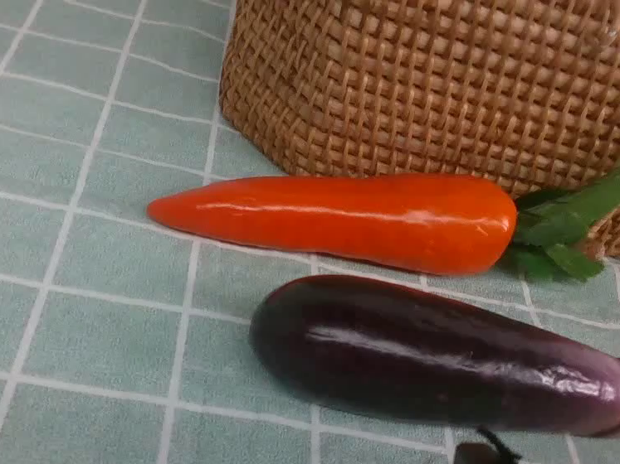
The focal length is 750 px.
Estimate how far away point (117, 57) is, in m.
0.354
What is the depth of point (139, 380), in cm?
23.4
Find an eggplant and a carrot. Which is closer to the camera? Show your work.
Eggplant: at (450, 356), depth ≈ 22.7 cm
Carrot: at (342, 219), depth ≈ 27.8 cm
Compare the depths: 22.7 < 27.8
Answer: eggplant
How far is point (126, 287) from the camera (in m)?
0.259
